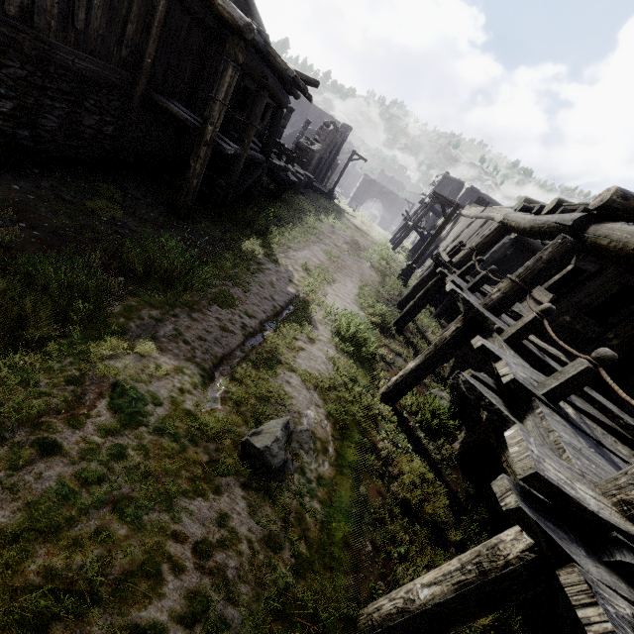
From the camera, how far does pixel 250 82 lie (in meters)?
13.1

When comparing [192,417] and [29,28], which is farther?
[29,28]

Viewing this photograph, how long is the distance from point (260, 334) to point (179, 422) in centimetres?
271

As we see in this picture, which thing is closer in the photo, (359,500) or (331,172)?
(359,500)

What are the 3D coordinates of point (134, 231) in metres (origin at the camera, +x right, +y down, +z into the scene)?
(-4.18, -1.96, 7.25)

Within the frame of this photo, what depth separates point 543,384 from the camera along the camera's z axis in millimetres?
3637

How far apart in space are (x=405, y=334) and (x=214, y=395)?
338 inches

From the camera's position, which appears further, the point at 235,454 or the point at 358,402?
the point at 358,402

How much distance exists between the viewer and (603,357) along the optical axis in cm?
330

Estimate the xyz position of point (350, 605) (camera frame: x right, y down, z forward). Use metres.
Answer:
(0.35, 3.08, 3.38)

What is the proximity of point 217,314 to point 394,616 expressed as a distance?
16.6ft

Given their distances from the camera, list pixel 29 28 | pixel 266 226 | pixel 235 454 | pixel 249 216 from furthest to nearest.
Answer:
pixel 266 226 → pixel 249 216 → pixel 29 28 → pixel 235 454

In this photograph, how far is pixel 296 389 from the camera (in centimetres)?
561

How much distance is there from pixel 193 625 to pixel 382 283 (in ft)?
45.5

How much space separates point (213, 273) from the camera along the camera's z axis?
23.5 ft

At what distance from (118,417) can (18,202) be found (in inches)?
199

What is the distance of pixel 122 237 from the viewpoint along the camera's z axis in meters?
6.80

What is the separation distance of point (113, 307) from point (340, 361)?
4.36 m

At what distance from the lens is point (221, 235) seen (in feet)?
32.0

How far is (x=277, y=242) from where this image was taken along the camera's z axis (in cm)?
1131

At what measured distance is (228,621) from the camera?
2705 mm

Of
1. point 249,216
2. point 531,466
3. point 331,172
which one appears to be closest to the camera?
point 531,466

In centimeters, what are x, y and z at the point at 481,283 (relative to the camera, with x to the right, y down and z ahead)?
(378, -76, 727)
